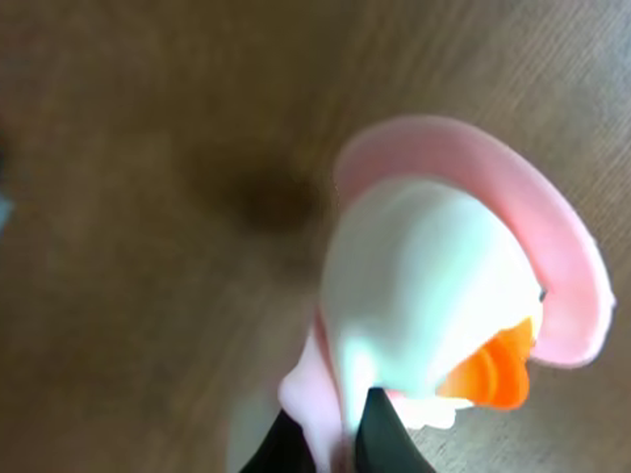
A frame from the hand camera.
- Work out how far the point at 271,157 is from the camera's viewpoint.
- roughly 6.0 in
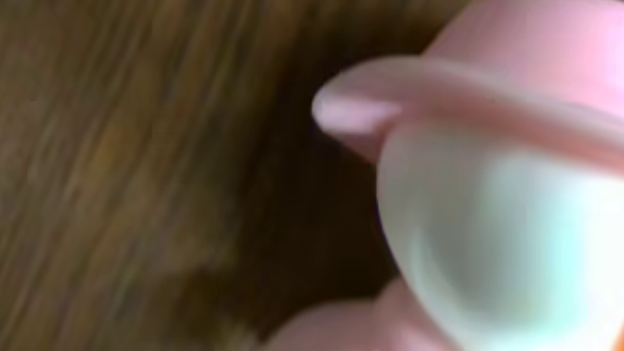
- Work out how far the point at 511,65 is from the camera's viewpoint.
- roughly 2.9 in
